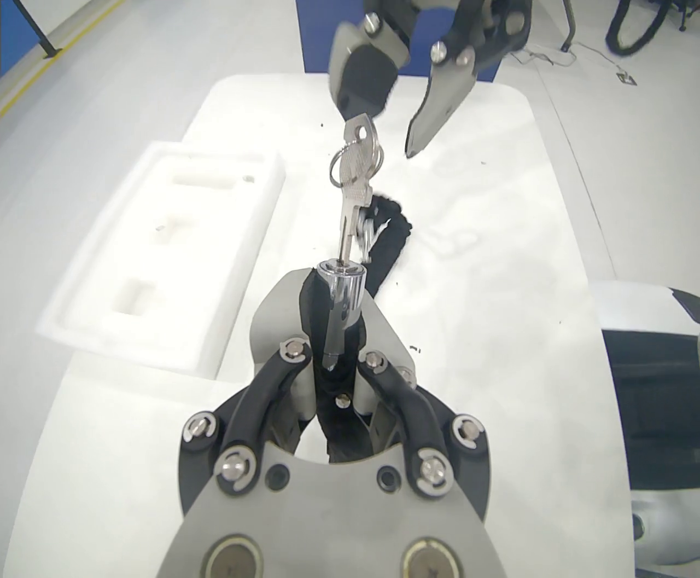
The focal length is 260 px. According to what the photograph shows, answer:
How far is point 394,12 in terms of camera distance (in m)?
0.13

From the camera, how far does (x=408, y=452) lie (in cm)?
6.2

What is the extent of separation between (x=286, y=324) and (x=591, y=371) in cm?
33.4

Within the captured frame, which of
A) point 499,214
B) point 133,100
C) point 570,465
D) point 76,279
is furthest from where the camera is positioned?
point 133,100

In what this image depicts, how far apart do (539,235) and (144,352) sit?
1.561 feet

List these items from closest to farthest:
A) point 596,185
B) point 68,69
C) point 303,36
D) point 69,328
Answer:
point 69,328 → point 303,36 → point 596,185 → point 68,69

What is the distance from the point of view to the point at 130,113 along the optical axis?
1.50 meters

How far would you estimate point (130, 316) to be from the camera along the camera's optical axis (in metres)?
0.27

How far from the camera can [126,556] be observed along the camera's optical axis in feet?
0.68

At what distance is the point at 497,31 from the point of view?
0.11 metres

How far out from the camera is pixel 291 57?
5.369 ft

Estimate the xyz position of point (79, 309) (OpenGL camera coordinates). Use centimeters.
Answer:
(-28.3, -1.7, -27.4)

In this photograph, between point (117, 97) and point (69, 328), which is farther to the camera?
point (117, 97)

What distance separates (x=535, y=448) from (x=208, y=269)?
14.69 inches

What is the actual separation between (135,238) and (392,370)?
1.191ft

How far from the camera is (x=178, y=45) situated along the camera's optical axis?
181.0 cm

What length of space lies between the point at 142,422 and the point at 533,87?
7.684 feet

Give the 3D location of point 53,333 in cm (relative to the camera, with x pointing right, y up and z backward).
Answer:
(-29.6, -4.1, -25.5)

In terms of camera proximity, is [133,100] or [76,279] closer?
[76,279]

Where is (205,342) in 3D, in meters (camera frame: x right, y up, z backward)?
(-0.124, -0.046, -0.248)

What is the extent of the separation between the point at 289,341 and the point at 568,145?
1.89 metres

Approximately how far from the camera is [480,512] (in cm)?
5.5

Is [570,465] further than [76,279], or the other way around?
[76,279]
